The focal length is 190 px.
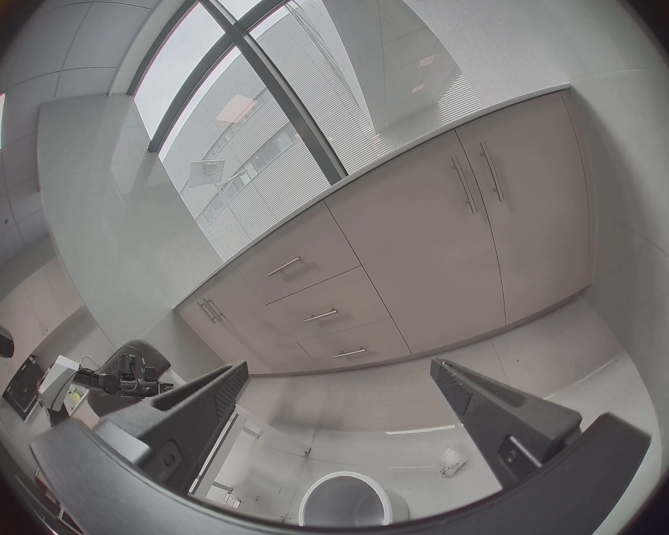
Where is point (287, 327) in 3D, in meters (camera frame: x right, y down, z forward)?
(-0.201, 0.258, 0.799)

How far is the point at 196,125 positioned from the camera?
94.1 cm

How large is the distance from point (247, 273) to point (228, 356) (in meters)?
0.815

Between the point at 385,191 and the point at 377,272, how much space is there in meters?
0.234

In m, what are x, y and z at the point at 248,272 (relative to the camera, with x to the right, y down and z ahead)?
(-0.327, 0.019, 0.698)

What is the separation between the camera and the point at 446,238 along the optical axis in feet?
1.536

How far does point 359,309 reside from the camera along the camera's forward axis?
653 millimetres

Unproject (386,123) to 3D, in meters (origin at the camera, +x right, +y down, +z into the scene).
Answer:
(0.239, -0.660, 0.740)

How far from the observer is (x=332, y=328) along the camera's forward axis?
733 millimetres

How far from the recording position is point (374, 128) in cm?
76.2

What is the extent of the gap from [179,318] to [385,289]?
1.297 m

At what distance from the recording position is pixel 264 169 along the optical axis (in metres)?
1.003

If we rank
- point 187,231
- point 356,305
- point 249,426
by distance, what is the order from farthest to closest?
1. point 187,231
2. point 249,426
3. point 356,305

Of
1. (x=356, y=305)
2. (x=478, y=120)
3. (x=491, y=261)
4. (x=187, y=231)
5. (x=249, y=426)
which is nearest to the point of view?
(x=478, y=120)

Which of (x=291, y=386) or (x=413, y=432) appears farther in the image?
(x=291, y=386)

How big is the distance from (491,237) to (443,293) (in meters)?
0.218

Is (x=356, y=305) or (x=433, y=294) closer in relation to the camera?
(x=433, y=294)

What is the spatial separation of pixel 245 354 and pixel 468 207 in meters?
1.275

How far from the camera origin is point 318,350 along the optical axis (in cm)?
82.5

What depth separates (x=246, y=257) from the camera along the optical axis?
0.665 meters

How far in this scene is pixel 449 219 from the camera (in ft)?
1.454

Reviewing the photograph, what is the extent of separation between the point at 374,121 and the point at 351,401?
4.206ft
